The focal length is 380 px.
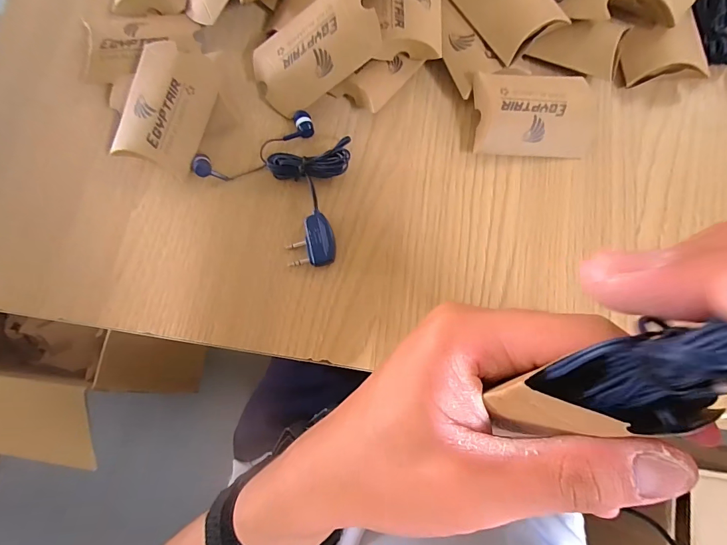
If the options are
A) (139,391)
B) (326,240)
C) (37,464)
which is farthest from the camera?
(37,464)

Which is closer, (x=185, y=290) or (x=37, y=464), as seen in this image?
(x=185, y=290)

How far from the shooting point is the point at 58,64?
288 mm

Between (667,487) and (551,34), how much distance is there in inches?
11.56

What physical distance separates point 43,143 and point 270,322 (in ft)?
0.704

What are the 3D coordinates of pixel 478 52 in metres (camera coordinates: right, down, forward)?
(0.083, -0.159, 0.275)

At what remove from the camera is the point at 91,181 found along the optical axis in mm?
275

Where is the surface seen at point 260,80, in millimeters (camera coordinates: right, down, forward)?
(-76, -142, 282)

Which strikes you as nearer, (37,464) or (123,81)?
(123,81)

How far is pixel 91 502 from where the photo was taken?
119.1cm

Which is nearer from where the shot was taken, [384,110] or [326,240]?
[326,240]

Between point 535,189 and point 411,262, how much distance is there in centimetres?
10.3

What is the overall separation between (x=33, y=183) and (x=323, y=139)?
0.207 m

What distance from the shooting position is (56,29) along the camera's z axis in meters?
0.294

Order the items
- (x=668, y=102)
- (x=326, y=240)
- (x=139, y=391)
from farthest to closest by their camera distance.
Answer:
(x=139, y=391), (x=668, y=102), (x=326, y=240)

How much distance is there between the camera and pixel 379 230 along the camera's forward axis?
267 mm

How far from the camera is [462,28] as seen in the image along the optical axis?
27.7 centimetres

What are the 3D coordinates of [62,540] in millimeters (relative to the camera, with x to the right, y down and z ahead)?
(-906, 806, 1149)

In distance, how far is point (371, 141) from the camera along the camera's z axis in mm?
280

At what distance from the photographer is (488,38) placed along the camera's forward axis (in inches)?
10.82

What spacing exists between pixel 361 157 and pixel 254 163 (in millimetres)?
78

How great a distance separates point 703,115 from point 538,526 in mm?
382

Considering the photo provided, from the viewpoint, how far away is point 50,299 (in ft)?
0.850
